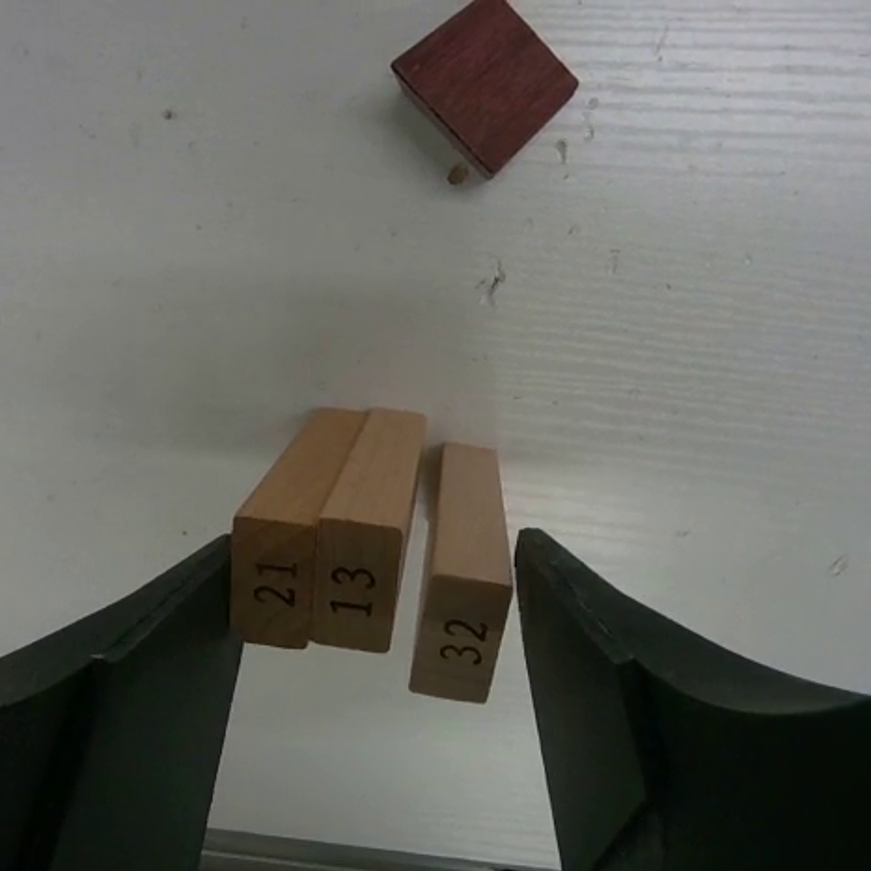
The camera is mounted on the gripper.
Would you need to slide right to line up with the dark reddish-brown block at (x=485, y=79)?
Yes.
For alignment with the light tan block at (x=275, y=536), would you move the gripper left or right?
Left.
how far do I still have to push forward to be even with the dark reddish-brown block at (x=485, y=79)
7.6 cm.
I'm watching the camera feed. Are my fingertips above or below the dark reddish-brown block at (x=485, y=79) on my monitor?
Below.
